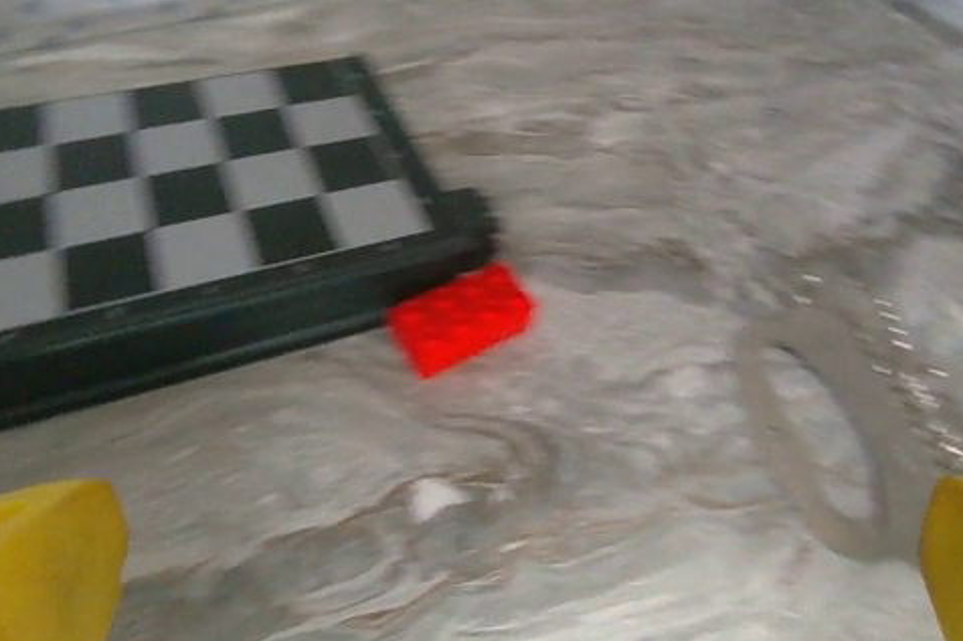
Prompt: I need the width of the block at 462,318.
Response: About 0.036 meters.

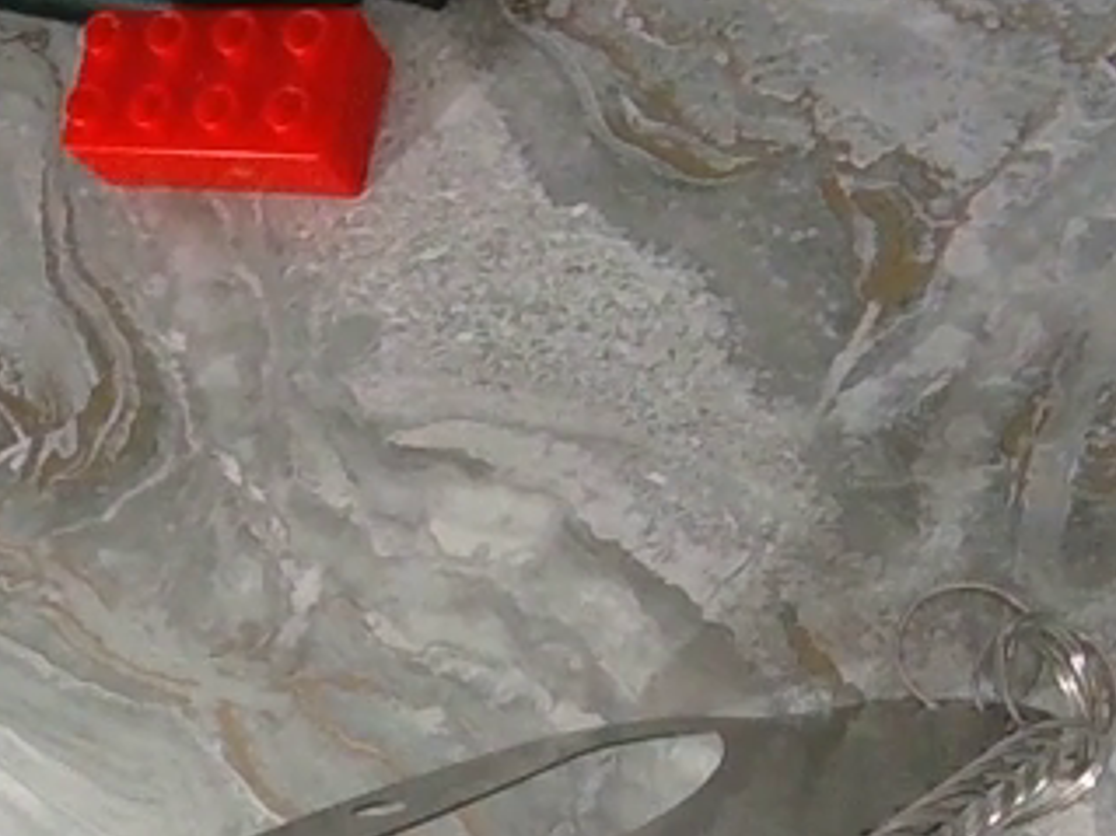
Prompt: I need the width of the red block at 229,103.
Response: About 0.035 meters.

